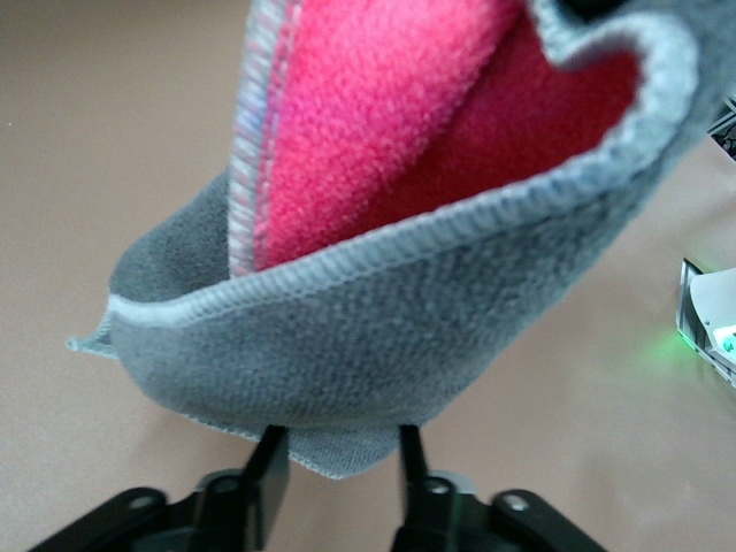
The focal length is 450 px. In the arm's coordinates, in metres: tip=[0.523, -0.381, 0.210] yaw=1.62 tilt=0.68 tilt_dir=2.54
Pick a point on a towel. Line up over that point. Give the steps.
Towel: at (391, 312)
Where the gripper would land: (339, 450)
Offset right in the picture ≈ -0.026 m, ignoring height (the point only appears right of the landing spot because of the viewpoint)
Offset up in the picture ≈ 0.019 m
Picture right, in the arm's axes = (cos(yaw), sin(yaw)) = (cos(1.62), sin(1.62)) = (-0.049, 0.999)
Picture up, in the arm's axes = (-sin(yaw), cos(yaw)) = (-0.999, -0.049)
Move = offset right × picture right + offset up × picture up = -0.026 × (-0.049, 0.999) + 0.019 × (-0.999, -0.049) = (-0.018, -0.027) m
New position = tip + move = (0.523, -0.381) + (-0.018, -0.027) = (0.505, -0.408) m
Length of the move = √((-0.018)² + (-0.027)²) = 0.032 m
Lined up to begin with (within 0.02 m)? 0.032 ≥ 0.02, so no
